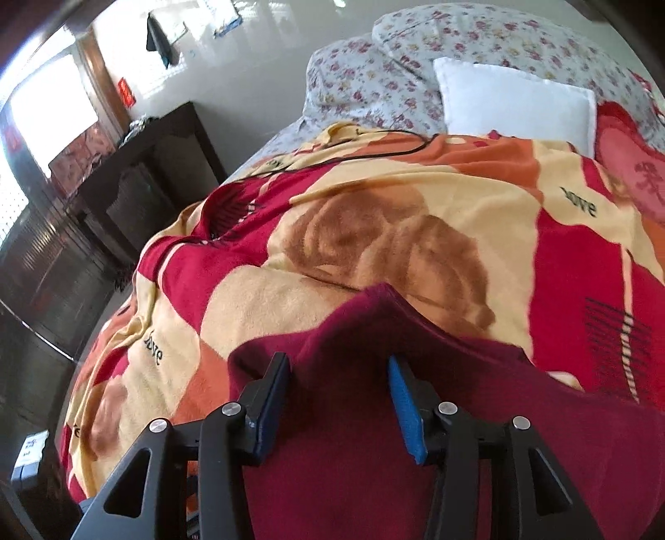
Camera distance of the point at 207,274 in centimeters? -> 21.5
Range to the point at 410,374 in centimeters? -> 9.8
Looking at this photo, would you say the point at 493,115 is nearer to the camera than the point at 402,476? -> no
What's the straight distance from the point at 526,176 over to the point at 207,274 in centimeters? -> 35.3
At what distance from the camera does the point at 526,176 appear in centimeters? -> 20.5
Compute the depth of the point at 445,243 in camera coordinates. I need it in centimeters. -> 19.5
